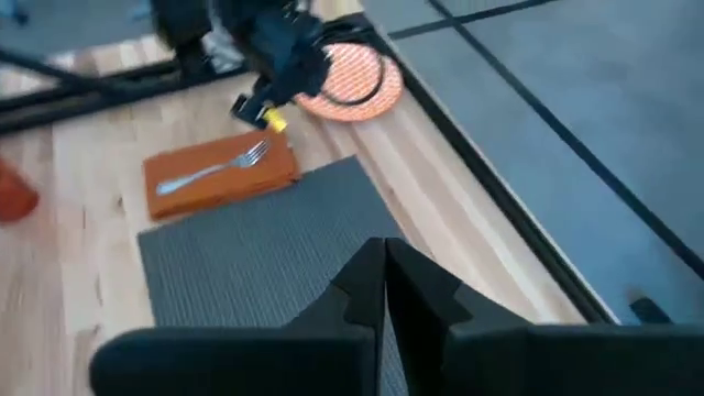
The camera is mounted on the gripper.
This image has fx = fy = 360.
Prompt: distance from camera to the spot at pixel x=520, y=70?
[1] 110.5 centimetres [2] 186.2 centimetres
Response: 2

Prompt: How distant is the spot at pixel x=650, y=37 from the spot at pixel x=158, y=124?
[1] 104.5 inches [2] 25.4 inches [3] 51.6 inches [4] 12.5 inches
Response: 1

